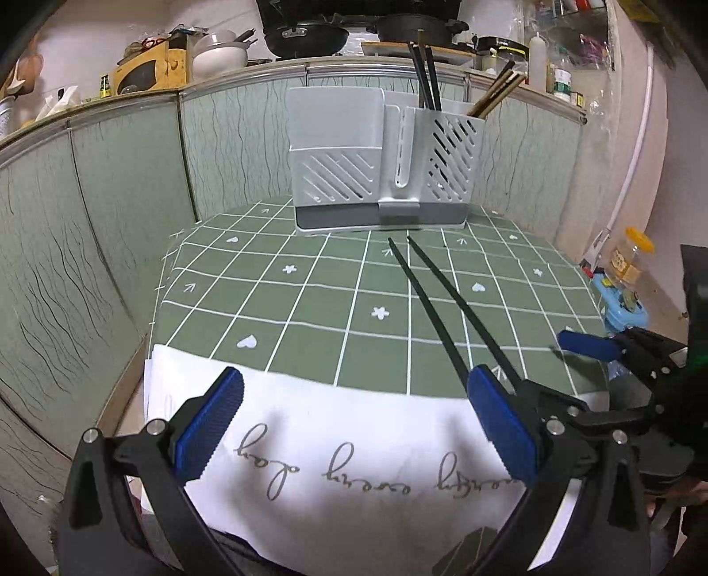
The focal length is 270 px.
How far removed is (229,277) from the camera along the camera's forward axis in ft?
0.867

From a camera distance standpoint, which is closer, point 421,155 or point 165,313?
point 165,313

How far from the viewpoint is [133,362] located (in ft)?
1.930

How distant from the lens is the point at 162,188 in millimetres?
659

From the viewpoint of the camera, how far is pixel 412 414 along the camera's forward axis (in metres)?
0.158

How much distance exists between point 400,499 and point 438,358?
0.107 metres

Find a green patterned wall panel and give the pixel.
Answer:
[110, 212]

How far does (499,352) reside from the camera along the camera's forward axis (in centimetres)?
19.6

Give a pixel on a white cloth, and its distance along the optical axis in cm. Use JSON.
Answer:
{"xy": [336, 443], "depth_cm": 14.2}

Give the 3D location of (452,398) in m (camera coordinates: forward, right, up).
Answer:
(0.166, 0.067, -0.070)

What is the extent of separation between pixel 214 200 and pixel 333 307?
84.7 cm

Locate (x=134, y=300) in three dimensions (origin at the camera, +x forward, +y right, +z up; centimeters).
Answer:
(59.9, -63.8, -1.6)

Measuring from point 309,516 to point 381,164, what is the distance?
1.096 ft

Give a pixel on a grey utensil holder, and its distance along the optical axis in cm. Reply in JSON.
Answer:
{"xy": [380, 168], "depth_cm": 29.5}

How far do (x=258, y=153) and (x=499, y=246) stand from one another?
0.740 m

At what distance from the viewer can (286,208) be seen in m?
0.413

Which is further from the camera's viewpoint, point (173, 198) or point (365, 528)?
point (173, 198)

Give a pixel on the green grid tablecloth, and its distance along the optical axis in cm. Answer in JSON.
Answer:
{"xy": [309, 292], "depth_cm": 24.8}

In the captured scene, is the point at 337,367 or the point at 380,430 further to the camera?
the point at 337,367

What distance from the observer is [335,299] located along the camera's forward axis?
0.787 ft

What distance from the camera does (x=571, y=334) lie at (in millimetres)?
179
